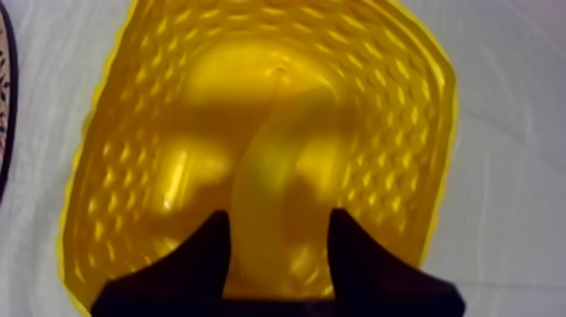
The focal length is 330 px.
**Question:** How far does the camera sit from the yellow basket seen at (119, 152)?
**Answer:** I'd estimate 0.163 meters.

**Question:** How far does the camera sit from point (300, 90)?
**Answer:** I'd estimate 0.251 meters.

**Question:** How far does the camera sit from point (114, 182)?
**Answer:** I'd estimate 0.163 meters.

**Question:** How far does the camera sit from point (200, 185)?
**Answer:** I'd estimate 0.233 meters.

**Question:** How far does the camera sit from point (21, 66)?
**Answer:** I'd estimate 0.197 meters.

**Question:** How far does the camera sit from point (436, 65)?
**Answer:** I'd estimate 0.175 meters.

